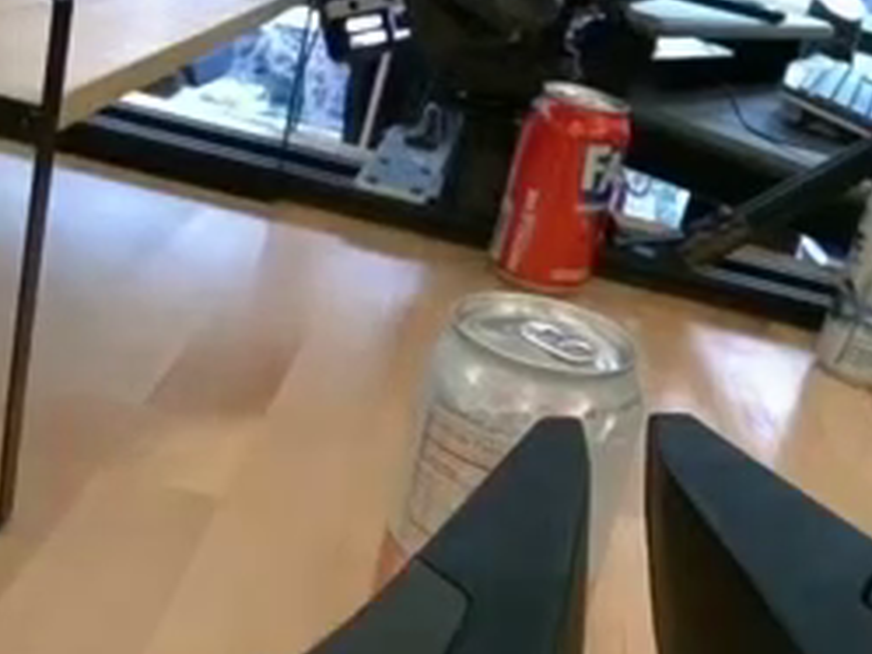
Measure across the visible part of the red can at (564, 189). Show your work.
Physical size ≈ 6.3 cm
Edge pixels: (512, 172), (612, 205)
Size in the image = sqrt((612 - 512)^2 + (205 - 172)^2) = 105 px
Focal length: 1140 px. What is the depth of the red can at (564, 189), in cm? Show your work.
Depth = focal length * physical size / size in the image = 1140 * 6.3 / 105 = 68.4 cm
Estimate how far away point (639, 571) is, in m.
0.44
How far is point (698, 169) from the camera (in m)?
1.02
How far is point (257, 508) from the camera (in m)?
0.42
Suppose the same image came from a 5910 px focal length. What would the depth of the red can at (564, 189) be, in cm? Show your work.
Depth = focal length * physical size / size in the image = 5910 * 6.3 / 105 = 354.6 cm
